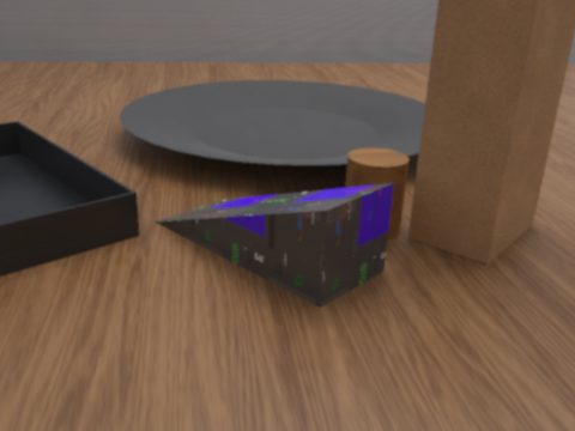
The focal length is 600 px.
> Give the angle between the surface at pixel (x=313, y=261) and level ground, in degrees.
Roughly 90°
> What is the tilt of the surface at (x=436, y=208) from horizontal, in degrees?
Roughly 90°
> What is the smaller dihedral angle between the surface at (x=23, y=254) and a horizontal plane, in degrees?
Roughly 90°
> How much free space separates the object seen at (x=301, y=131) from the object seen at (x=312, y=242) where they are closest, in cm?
Roughly 2.5 cm
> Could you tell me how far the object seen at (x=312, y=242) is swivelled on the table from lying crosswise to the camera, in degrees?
Roughly 43°
